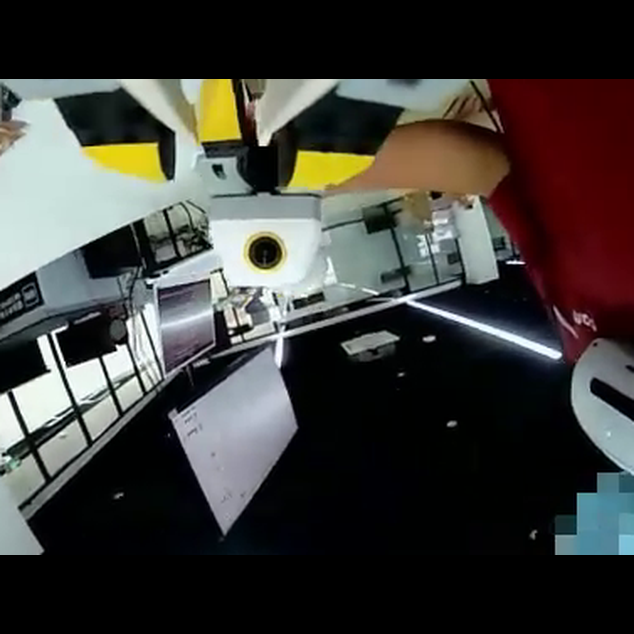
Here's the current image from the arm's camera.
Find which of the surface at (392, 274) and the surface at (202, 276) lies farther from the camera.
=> surface at (392, 274)
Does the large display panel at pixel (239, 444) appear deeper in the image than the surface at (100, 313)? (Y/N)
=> N.
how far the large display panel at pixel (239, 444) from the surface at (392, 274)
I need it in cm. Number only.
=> 534
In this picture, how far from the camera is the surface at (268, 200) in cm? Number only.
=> 23
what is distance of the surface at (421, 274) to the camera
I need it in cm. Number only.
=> 583
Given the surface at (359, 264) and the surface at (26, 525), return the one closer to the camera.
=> surface at (26, 525)
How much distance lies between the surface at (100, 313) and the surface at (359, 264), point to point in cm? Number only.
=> 412
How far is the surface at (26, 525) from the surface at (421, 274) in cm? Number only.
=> 620
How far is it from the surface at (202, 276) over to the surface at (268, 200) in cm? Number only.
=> 86
